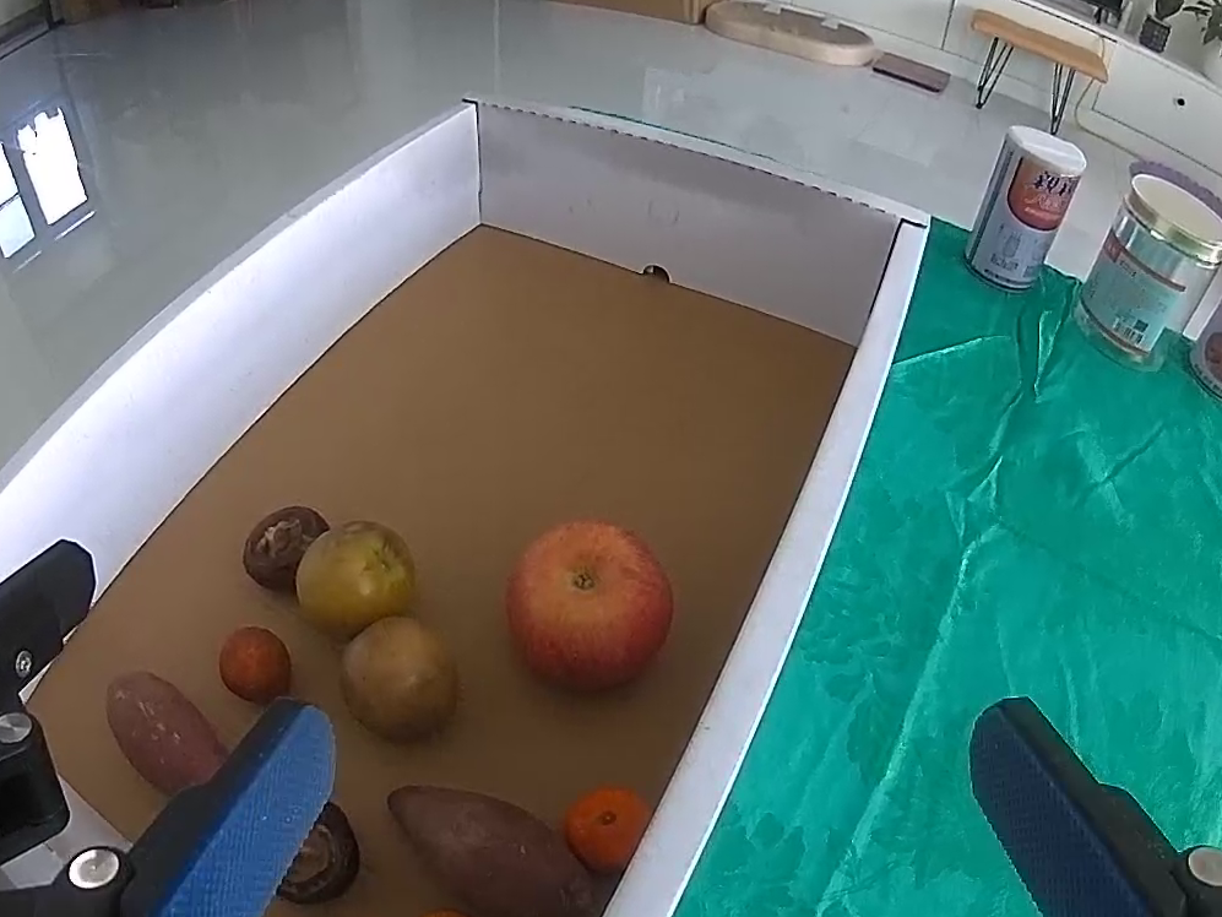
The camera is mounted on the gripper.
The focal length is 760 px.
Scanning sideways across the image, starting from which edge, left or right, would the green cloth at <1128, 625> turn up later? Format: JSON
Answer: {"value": "left"}
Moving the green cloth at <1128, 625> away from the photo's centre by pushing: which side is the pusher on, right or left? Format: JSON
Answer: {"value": "left"}
